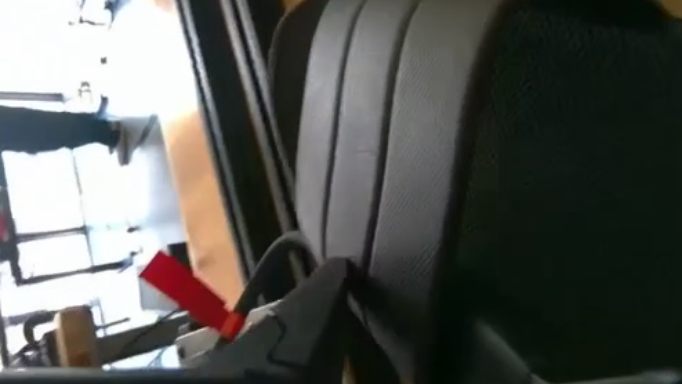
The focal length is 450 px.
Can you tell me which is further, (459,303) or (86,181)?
(86,181)

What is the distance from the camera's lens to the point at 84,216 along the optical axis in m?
3.53

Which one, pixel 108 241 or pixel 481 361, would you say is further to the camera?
pixel 108 241

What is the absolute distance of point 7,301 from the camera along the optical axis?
328.9cm

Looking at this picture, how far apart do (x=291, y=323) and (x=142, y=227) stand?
10.879 feet

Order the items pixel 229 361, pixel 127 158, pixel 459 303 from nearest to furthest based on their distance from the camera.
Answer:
pixel 229 361, pixel 459 303, pixel 127 158

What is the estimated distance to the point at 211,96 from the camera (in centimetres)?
25.1

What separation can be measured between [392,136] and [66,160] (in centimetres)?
407.5

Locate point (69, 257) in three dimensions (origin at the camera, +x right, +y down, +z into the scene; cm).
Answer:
(-212.3, 51.5, 349.8)

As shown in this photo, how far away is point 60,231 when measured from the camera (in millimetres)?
3476

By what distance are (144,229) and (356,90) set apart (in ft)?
10.73

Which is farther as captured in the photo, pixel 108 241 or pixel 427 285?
pixel 108 241

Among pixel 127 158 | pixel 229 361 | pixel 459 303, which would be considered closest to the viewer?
pixel 229 361

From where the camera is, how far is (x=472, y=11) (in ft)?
0.24

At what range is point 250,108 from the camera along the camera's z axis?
0.23 m

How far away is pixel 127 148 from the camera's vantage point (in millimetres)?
3155

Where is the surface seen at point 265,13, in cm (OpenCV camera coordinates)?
(-3.7, -8.8, 22.0)

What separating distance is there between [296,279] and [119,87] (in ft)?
11.32

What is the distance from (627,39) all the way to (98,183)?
12.699ft

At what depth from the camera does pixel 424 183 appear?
0.08 m

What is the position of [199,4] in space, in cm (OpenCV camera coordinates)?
(-8.2, -10.8, 26.0)

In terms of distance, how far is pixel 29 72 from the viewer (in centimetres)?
335.1

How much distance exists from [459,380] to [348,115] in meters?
0.06
